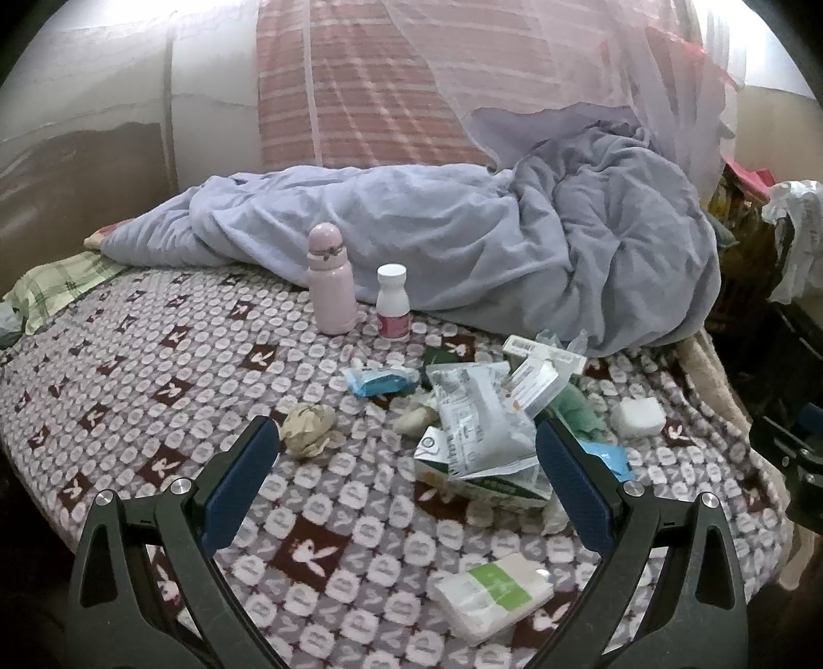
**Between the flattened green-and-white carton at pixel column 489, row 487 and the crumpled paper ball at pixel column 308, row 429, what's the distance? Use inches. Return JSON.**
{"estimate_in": 7}

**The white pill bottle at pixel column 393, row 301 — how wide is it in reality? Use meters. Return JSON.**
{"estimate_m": 0.05}

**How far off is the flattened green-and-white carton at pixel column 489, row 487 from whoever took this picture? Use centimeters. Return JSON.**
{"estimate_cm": 22}

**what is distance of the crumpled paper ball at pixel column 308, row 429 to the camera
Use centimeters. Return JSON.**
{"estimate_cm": 28}

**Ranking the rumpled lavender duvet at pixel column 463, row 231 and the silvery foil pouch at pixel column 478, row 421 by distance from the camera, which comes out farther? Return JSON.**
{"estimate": "rumpled lavender duvet"}

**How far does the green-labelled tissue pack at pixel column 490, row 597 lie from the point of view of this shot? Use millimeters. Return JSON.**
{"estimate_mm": 152}

